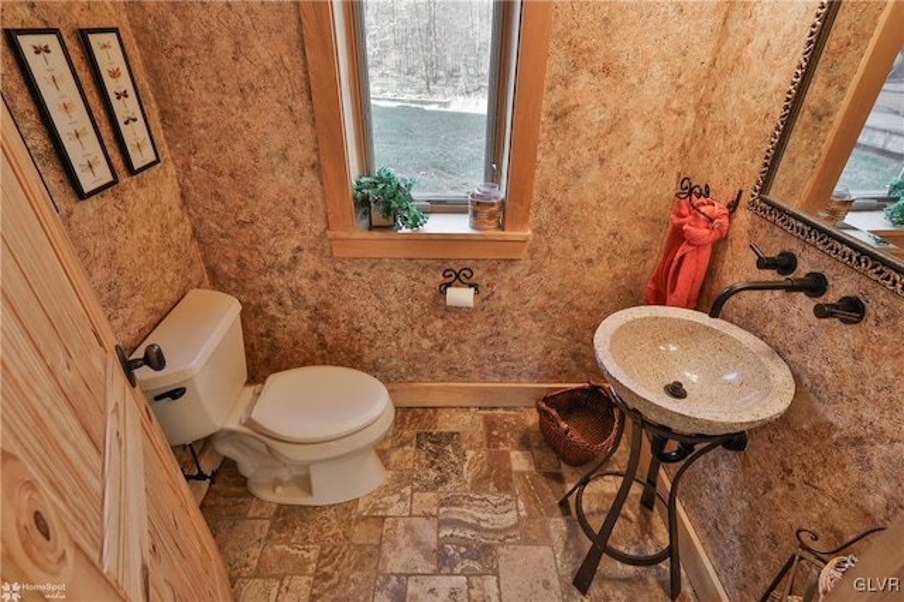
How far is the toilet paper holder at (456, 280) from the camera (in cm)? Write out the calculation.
Opposite edges: (439, 285), (478, 285)
Real span ~ 16.3 cm
Span in the image = 478 - 439 = 39 px
Focal length ~ 440 px
Depth = focal length * real span / span in the image = 440 * 16.3 / 39 = 183.9 cm
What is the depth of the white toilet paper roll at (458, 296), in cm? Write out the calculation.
Opposite edges: (445, 297), (474, 297)
Real span ~ 11.6 cm
Span in the image = 474 - 445 = 29 px
Depth = focal length * real span / span in the image = 440 * 11.6 / 29 = 176.0 cm
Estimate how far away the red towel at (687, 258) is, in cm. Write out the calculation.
Opposite edges: (708, 197), (671, 306)
Real span ~ 37.3 cm
Span in the image = sqrt((708 - 671)**2 + (306 - 197)**2) = 115 px
Depth = focal length * real span / span in the image = 440 * 37.3 / 115 = 142.7 cm
